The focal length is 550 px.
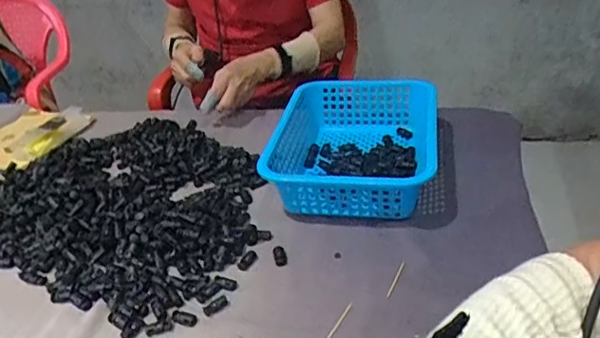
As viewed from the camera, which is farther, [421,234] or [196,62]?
[196,62]

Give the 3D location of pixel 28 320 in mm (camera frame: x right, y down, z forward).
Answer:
(-302, 168, 608)

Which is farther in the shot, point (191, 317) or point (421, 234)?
point (421, 234)

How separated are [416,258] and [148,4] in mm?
1480

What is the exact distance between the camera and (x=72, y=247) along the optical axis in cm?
68.9

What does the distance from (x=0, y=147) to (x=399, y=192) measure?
708mm

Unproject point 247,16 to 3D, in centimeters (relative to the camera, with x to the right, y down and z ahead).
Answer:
(-11.0, -31.7, 113.7)

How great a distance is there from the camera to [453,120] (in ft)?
2.98

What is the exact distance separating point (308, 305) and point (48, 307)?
0.30m

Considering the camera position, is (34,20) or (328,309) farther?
(34,20)

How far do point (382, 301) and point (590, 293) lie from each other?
31.7 cm

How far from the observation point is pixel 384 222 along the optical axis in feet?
2.29

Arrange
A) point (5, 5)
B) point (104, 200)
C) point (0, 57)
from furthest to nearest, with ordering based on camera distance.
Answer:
point (5, 5) > point (0, 57) > point (104, 200)

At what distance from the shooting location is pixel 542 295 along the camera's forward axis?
28.0cm

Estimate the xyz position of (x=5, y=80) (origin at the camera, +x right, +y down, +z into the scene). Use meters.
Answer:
(-0.697, -0.210, 1.292)

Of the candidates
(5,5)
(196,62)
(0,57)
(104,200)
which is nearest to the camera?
(104,200)

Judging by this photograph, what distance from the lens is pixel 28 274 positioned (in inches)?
26.46

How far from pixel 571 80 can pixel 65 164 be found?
1509 millimetres

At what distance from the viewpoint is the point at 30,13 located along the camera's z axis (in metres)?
1.47

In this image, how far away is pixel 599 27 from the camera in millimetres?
1680

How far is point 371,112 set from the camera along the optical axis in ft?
2.94

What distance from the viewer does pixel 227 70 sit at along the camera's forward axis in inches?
36.08

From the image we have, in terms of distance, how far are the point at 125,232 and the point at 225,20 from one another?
62.2 cm
